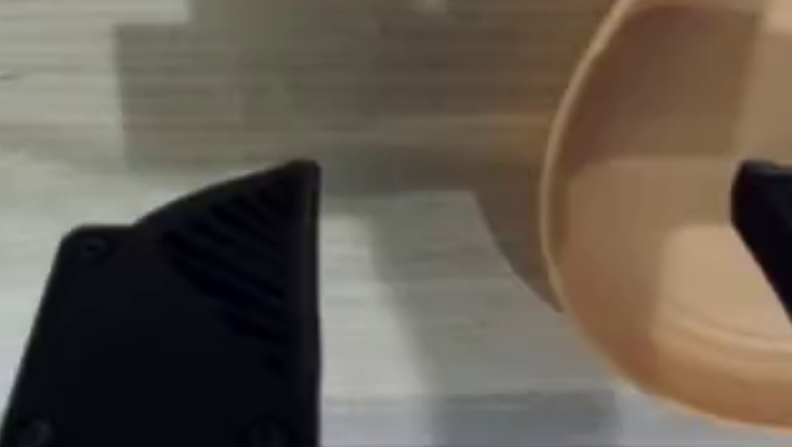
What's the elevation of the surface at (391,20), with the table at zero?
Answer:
Roughly 0 mm
